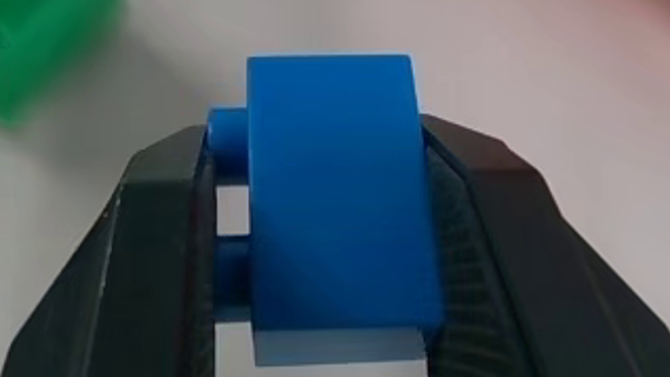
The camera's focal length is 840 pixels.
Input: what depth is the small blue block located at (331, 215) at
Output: Approx. 83 mm.
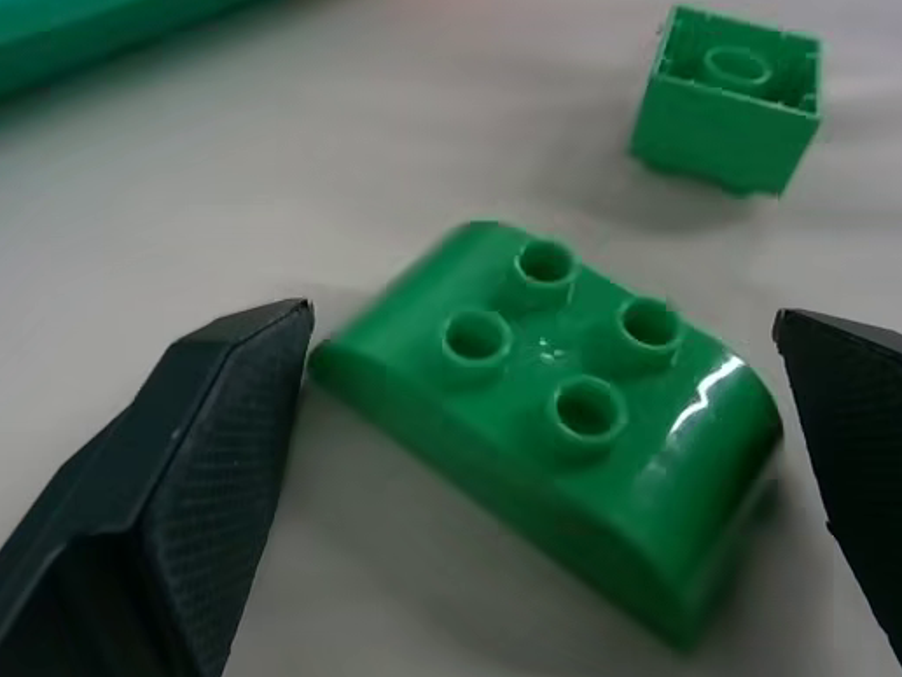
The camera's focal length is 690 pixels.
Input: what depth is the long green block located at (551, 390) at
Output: Approx. 89 mm.
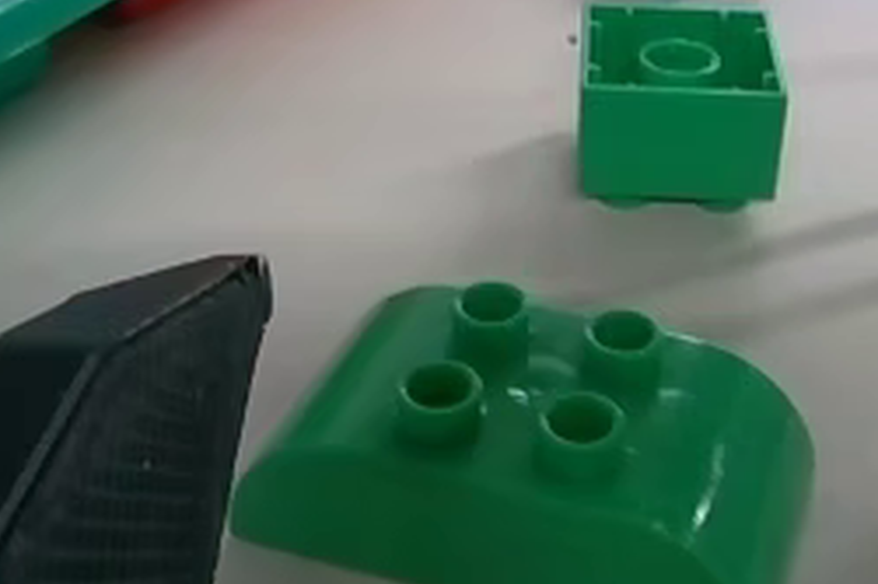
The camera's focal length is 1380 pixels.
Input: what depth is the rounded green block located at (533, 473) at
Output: Approx. 144 mm.
